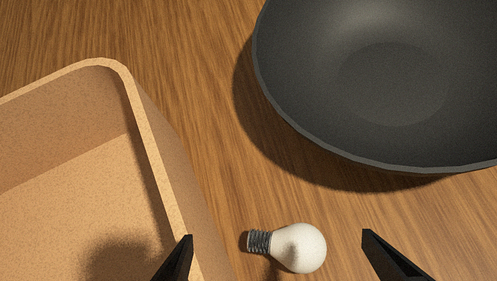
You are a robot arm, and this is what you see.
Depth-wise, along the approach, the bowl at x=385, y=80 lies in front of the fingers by 5.7 inches.
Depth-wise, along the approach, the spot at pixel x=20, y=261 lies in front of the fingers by 4.2 inches.
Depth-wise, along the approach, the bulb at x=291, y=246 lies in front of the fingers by 2.3 inches.
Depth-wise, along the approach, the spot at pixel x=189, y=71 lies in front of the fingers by 7.6 inches.
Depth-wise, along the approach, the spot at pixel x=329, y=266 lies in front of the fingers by 2.8 inches.
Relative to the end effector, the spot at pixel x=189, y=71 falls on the left.
